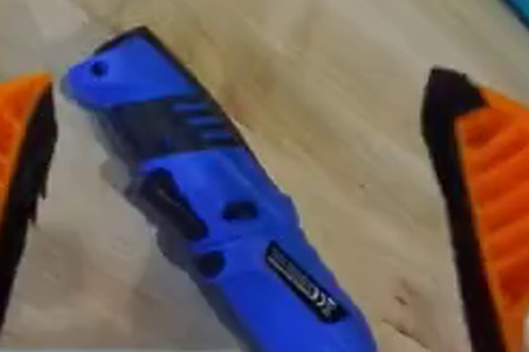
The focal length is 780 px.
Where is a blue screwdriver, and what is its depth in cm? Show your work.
Pixel: (210, 194)
Endpoints: (199, 280), (293, 209)
Size in the image = sqrt((293 - 199)**2 + (280 - 209)**2) = 118 px
Real size ~ 5.0 cm
Depth = focal length * real size / size in the image = 780 * 5.0 / 118 = 33.1 cm
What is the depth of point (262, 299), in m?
0.325
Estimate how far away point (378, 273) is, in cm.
40.9
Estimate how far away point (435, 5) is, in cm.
47.3
